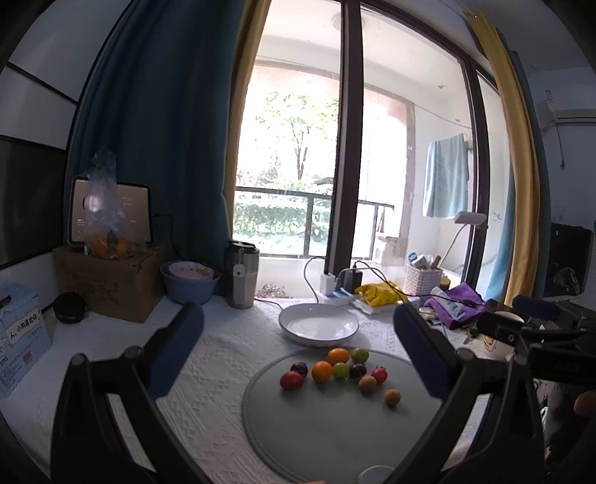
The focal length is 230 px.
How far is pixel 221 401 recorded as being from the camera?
0.807 ft

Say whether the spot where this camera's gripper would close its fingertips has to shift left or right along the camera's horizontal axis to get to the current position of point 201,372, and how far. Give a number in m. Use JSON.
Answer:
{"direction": "left", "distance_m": 0.151}

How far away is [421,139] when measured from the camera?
2.026 m

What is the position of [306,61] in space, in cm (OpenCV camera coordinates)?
(8.4, -145.6, 143.1)

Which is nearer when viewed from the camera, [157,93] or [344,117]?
[157,93]

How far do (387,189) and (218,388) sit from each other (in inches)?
94.63

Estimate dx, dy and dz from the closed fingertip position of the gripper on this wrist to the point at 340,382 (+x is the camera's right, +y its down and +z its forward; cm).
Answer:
(7.1, 19.4, 18.0)

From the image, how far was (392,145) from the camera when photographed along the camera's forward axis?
7.032 ft

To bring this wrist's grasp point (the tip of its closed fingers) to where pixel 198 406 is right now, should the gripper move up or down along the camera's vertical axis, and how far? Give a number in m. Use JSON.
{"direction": "down", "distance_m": 0.188}

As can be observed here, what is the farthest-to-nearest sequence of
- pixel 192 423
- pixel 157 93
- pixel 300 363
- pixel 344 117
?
pixel 344 117 > pixel 157 93 > pixel 300 363 > pixel 192 423

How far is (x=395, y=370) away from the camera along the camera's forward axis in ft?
1.100

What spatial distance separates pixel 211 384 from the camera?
0.277 m

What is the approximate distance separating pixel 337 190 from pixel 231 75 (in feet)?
1.594

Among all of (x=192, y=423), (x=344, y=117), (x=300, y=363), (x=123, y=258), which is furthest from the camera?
(x=344, y=117)

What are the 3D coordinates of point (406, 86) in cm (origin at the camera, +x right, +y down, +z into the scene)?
(120.0, -167.2, 184.4)

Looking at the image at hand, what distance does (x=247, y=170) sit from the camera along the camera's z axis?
1.798m

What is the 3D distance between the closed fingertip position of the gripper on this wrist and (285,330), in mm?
334

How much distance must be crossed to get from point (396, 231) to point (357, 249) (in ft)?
1.606

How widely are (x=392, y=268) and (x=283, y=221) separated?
1263 millimetres

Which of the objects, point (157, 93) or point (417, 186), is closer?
point (157, 93)

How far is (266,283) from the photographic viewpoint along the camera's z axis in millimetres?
2001

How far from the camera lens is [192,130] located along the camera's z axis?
49.5cm

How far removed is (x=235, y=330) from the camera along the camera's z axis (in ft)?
1.473

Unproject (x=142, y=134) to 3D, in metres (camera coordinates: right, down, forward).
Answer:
(-0.420, -0.289, 0.470)

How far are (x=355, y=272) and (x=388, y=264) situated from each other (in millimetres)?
1870

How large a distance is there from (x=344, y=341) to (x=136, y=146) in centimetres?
70.4

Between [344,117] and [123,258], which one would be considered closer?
[123,258]
